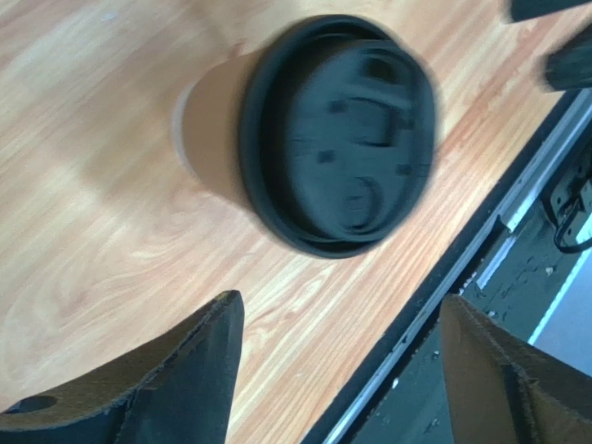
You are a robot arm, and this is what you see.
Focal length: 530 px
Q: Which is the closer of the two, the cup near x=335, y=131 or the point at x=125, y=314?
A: The cup near x=335, y=131.
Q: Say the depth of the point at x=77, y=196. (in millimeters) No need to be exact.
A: 236 millimetres.
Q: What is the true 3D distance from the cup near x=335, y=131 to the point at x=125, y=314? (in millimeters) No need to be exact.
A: 143 millimetres.
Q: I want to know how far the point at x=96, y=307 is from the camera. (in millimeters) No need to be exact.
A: 249 millimetres.
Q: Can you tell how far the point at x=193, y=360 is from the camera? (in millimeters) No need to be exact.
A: 102 millimetres.
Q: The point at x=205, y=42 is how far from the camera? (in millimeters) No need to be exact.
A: 256 millimetres.
